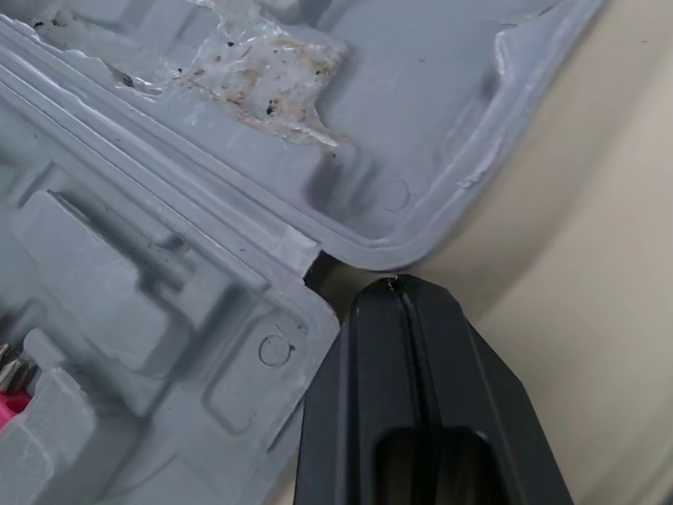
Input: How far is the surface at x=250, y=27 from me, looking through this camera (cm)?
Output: About 12.5cm.
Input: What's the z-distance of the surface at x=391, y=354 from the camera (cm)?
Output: 6.7cm, roughly.
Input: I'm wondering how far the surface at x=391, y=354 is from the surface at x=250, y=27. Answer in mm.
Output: Around 103mm.
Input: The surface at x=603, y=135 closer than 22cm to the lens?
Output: yes
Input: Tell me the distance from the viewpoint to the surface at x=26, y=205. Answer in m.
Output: Around 0.125m.
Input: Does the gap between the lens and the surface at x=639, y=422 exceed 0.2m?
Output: no
